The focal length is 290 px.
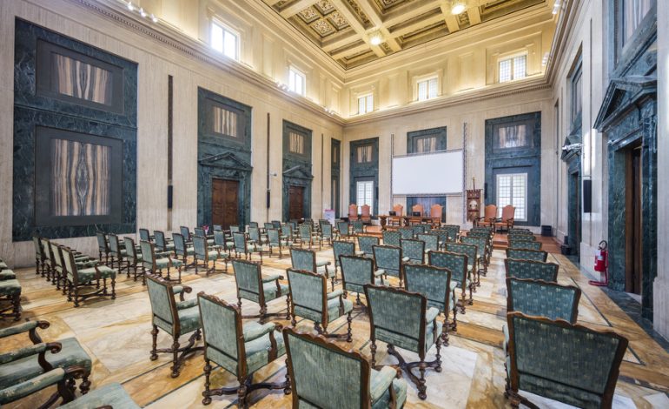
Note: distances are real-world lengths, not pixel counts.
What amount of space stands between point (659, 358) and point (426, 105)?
1441cm

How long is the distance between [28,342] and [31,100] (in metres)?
6.83

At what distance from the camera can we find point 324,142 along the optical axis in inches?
671

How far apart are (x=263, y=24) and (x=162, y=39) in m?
5.01

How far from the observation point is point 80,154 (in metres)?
7.72

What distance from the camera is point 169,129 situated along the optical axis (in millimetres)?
9648

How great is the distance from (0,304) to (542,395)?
658 cm

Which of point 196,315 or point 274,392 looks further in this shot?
point 196,315

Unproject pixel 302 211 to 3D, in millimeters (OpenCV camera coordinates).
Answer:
(-1733, 356, 15633)

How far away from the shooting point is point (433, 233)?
258 inches

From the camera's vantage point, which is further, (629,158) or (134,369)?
(629,158)

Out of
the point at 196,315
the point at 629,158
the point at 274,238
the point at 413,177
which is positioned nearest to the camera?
the point at 196,315

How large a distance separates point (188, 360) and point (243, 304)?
5.27 ft

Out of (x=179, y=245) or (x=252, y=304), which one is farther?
(x=179, y=245)

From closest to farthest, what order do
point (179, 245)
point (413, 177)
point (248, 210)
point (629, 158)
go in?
point (629, 158) < point (179, 245) < point (248, 210) < point (413, 177)

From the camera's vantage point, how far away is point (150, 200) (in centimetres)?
912

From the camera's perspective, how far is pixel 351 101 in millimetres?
18516

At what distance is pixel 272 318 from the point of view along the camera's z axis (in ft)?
12.2

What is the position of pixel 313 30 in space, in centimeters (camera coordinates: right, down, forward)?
(-111, -900, 1486)

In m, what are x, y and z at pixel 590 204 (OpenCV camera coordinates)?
(5.70, 0.01, 6.38)

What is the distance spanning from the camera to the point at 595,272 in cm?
572

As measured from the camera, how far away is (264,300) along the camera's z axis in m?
3.38

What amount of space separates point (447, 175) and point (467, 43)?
6.68m
